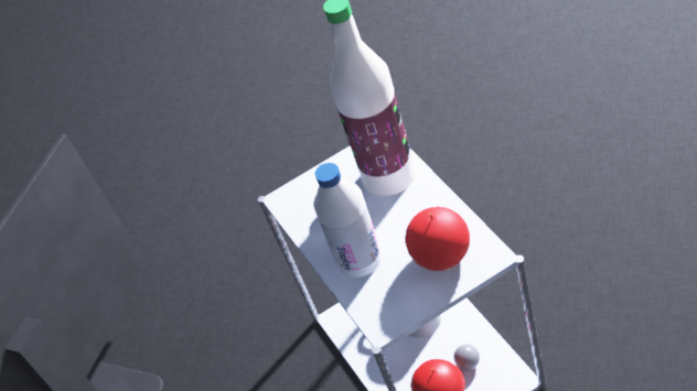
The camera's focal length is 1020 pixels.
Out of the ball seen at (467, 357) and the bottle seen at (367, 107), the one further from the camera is the ball.
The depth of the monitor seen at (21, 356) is 4.6 feet.
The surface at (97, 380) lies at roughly 5.5 feet from the camera.
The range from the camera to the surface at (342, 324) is 5.4 feet.
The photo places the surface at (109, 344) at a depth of 5.7 feet.
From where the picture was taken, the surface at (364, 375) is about 5.1 feet away.
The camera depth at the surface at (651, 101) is 5.9 feet.
